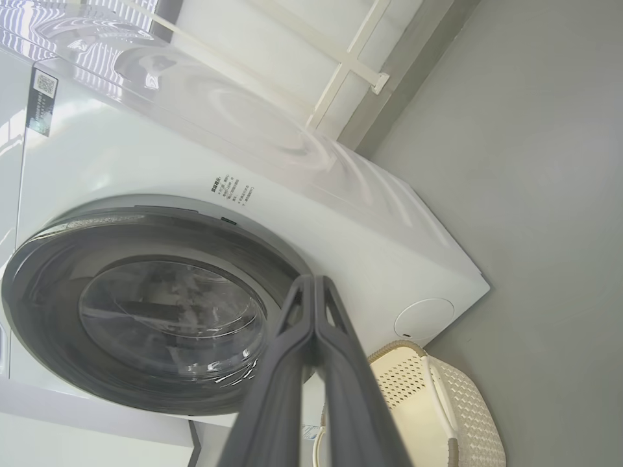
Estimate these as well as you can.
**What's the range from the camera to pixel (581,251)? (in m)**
0.434 metres

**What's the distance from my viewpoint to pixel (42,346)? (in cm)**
45.5 centimetres

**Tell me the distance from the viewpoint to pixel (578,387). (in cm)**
37.6 centimetres

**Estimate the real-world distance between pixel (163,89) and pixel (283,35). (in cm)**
76.5 centimetres

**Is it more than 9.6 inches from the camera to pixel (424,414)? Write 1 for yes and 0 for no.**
1

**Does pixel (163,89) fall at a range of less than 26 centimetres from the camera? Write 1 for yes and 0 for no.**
0

